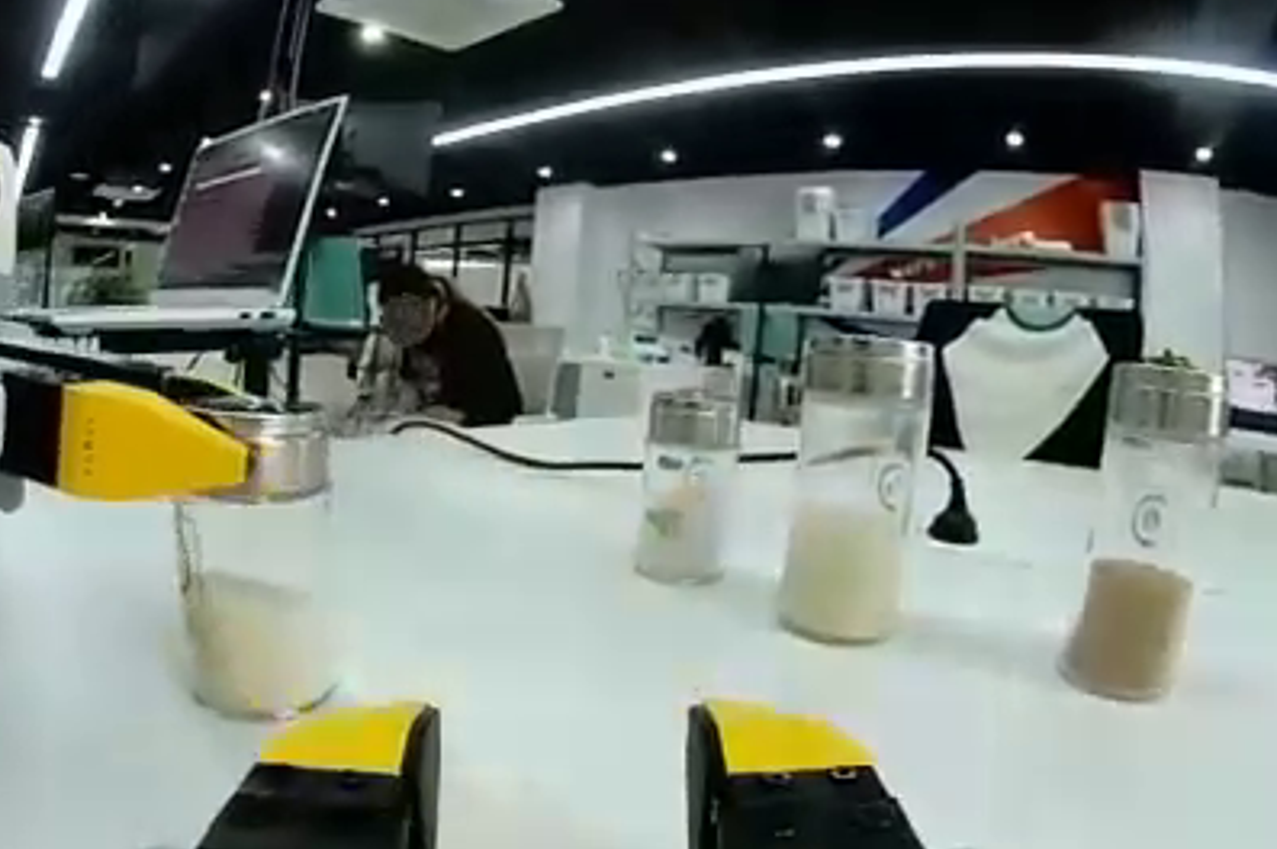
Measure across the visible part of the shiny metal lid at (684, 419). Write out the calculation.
Physical size ≈ 4.2 cm
Endpoints: (648, 419), (738, 419)
Size in the image = 738 - 648 = 90 px
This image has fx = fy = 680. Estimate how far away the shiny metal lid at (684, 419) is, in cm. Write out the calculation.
Depth = focal length · physical size / size in the image = 680 · 4.2 / 90 = 31.7 cm
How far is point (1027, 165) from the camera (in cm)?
404.7
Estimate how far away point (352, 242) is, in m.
1.84
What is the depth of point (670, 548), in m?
0.31
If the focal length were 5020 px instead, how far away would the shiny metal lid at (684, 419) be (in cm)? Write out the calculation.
Depth = focal length · physical size / size in the image = 5020 · 4.2 / 90 = 234.3 cm
